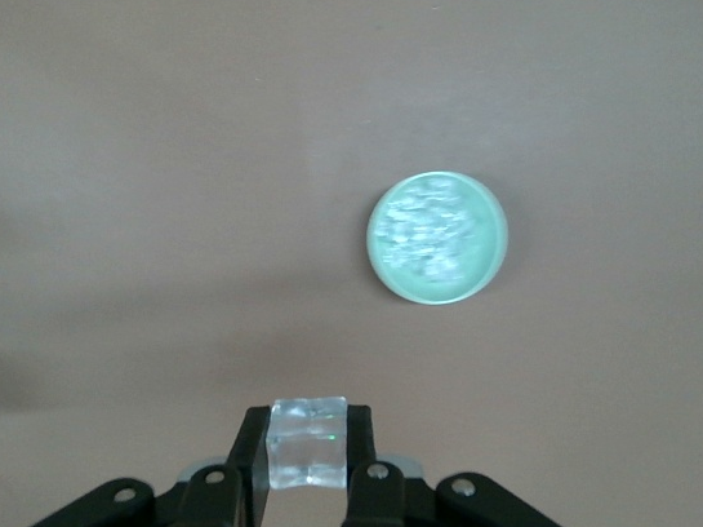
Q1. What's the distance to the surface at <114, 459> from the camera position? Reply in plain English.
A1. Maybe 60 cm.

Q2. Between the surface at <243, 430> and the surface at <382, 140>, which is further from where the shot was taken? Reply in plain English.
A2. Probably the surface at <382, 140>.

Q3. Kindly provide the distance between the surface at <382, 140> and the surface at <114, 459>. Reply in plain English.
A3. Best guess: 50 cm.

